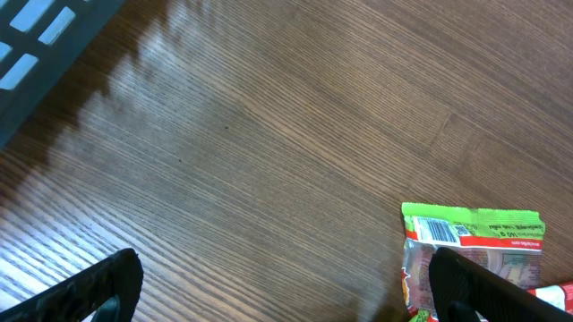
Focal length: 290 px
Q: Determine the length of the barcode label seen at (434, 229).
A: 36 mm
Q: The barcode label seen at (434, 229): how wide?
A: 21 mm
